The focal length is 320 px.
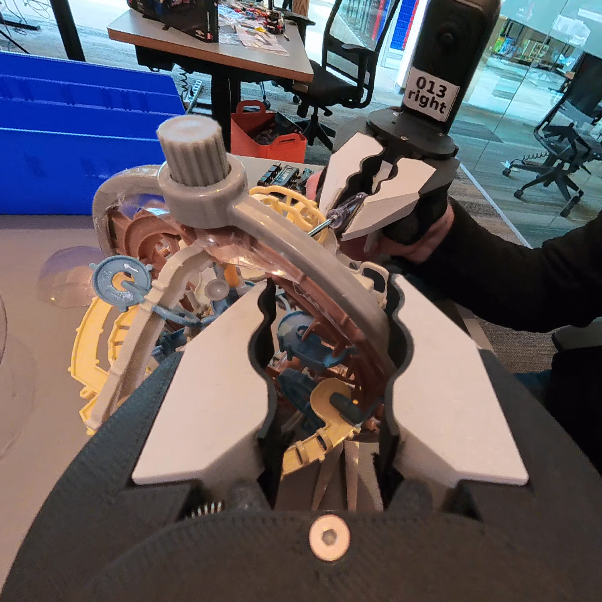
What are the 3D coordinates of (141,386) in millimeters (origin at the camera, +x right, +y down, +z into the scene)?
(-39, 22, 84)

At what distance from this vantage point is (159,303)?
0.130m

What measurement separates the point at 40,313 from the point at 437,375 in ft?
1.215

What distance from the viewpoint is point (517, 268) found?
1.199 feet

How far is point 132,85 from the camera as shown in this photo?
1.652 feet

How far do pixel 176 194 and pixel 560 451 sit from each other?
12.1 centimetres

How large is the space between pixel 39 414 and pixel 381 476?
10.74 inches

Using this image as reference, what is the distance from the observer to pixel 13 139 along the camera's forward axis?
0.347 meters

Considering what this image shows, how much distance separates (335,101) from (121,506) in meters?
2.291

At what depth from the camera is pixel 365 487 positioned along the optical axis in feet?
0.833

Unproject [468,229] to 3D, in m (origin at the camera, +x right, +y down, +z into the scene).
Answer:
(0.188, -0.078, 0.342)

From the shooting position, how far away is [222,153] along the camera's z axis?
0.107 m

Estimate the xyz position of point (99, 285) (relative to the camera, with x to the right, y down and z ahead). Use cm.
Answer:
(-8.2, -0.6, 14.5)

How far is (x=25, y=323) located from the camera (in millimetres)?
319

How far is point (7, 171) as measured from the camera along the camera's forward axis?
0.370 meters

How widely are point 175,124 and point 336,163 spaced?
0.125m

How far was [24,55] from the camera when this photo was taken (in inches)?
18.33

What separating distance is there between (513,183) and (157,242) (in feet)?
10.800
